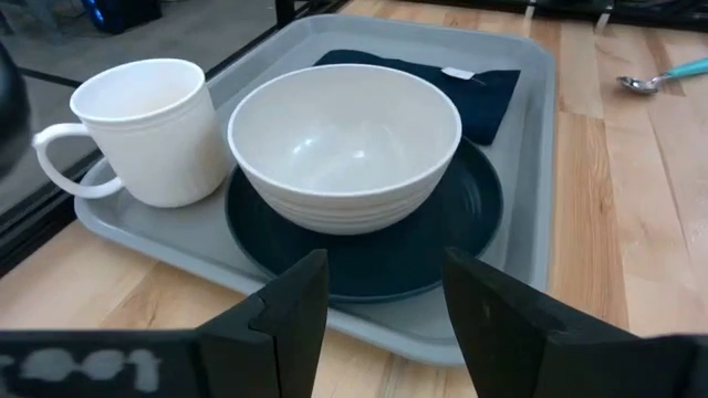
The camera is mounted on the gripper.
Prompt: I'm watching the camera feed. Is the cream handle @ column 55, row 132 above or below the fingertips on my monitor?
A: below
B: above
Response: B: above

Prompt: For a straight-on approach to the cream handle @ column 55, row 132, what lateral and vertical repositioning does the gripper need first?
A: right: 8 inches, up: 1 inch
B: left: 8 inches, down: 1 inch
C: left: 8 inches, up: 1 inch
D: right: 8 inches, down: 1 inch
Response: C: left: 8 inches, up: 1 inch

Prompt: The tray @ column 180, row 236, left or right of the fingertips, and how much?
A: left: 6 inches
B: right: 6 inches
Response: A: left: 6 inches

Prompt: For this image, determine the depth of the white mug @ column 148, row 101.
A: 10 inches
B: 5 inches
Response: A: 10 inches

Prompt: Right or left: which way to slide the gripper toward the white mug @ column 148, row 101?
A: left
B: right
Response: A: left

